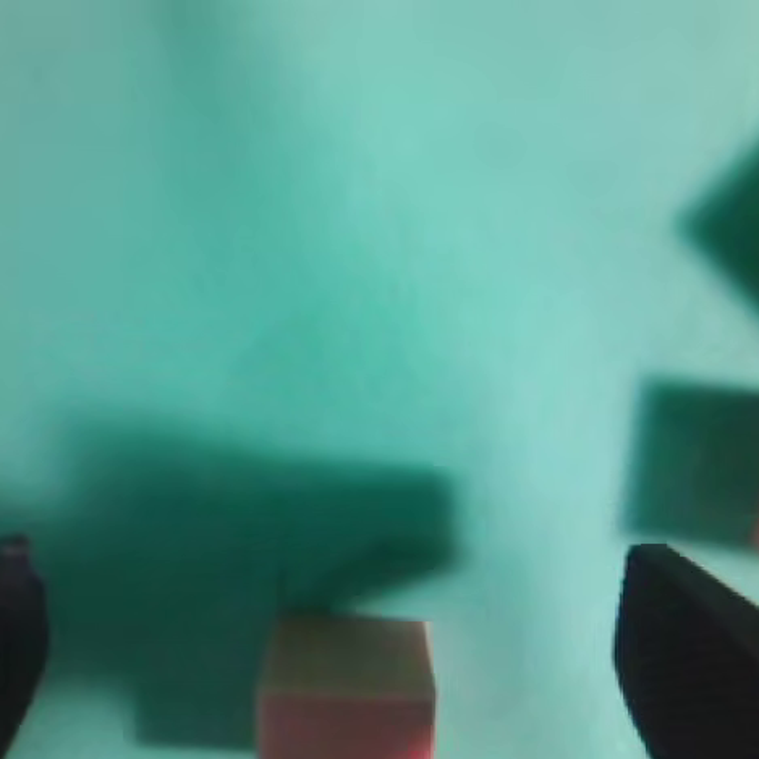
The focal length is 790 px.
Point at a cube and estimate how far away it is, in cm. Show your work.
Pixel: (347, 695)
Edge pixels: (259, 695), (434, 695)
Apparent size = 434 - 259 = 175 px
True size: about 2.7 cm
Depth = focal length * true size / apparent size = 790 * 2.7 / 175 = 12.2 cm
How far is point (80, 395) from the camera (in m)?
0.15
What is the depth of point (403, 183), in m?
0.14
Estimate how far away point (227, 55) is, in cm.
14.4
